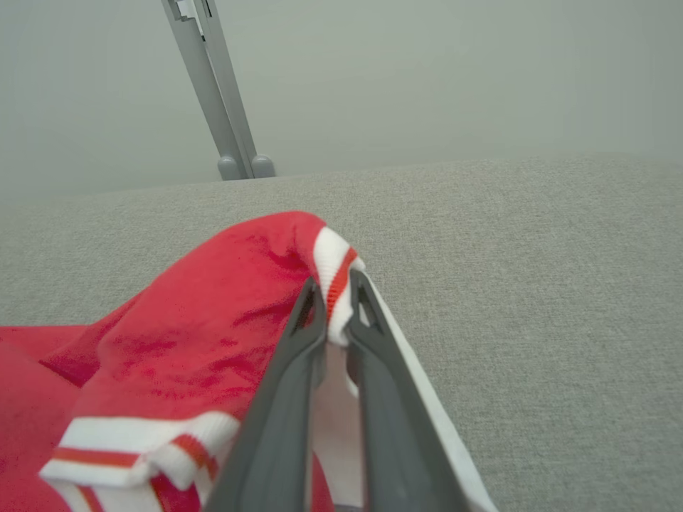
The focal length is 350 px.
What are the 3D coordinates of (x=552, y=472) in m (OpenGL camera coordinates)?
(0.091, -0.093, -0.152)

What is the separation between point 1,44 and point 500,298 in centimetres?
81.1

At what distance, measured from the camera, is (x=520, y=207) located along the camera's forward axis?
287 mm

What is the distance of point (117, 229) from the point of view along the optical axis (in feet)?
1.006

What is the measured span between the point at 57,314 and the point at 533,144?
71.8 centimetres

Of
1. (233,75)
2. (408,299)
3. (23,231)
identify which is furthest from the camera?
(233,75)

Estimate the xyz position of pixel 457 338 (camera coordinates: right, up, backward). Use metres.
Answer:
(0.065, -0.047, -0.202)

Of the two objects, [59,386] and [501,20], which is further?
[501,20]

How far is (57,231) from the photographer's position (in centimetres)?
31.5

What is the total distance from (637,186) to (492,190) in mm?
119

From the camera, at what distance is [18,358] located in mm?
167

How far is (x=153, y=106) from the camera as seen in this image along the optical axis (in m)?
0.597

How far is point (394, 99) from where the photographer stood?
1.906ft

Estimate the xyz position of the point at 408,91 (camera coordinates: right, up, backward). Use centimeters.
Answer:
(10.8, 26.7, -57.1)

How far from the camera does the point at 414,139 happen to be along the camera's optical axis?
2.069 feet

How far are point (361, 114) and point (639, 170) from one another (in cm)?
39.9

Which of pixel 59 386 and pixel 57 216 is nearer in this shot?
pixel 59 386

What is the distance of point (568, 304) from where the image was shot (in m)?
0.214

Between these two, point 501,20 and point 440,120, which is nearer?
point 501,20

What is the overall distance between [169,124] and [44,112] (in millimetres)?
234

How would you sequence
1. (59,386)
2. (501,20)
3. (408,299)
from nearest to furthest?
1. (59,386)
2. (408,299)
3. (501,20)

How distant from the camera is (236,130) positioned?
0.626 meters

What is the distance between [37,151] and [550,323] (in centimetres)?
88.7
